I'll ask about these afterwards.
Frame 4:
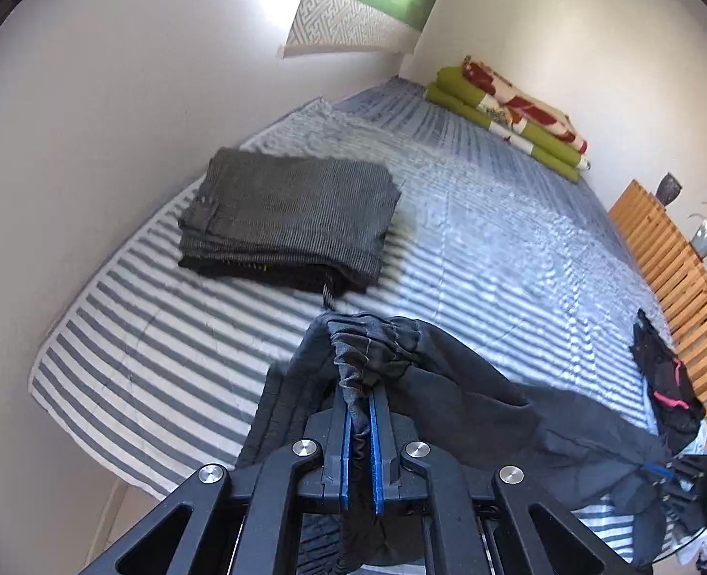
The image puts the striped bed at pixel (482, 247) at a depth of 55 centimeters.
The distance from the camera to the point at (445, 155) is 80 centimeters.
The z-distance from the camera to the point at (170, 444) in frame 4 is 22 centimeters.
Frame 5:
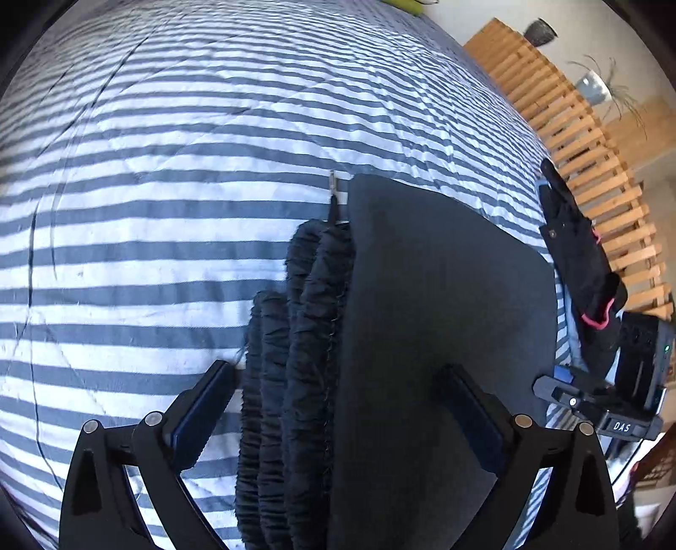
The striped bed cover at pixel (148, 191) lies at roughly 12 centimeters from the camera.
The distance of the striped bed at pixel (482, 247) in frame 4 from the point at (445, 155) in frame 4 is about 40 centimeters.
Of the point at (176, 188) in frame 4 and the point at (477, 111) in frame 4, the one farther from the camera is the point at (477, 111) in frame 4.
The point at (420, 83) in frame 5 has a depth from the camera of 29 centimeters.
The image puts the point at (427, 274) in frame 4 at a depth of 45 centimeters.
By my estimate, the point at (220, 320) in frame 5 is 12 centimeters from the camera.
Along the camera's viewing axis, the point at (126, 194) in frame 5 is 11 centimeters out.
